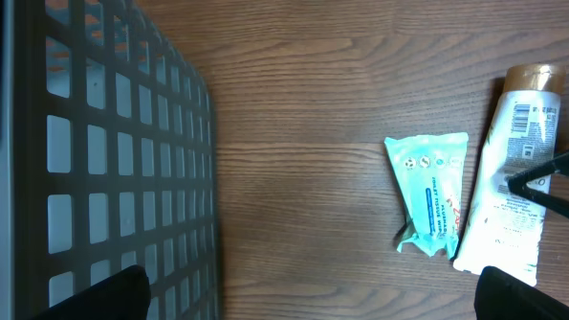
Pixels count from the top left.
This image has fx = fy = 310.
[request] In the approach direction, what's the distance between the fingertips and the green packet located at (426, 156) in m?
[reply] 0.23 m.
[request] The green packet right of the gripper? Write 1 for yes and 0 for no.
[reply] 1
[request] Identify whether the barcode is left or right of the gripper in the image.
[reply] Right.
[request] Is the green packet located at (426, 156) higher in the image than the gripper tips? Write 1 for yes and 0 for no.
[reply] 1.
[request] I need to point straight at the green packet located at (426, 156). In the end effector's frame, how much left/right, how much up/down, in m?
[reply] Right 0.12 m / down 0.05 m.
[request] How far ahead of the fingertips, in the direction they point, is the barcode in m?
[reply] 0.22 m.
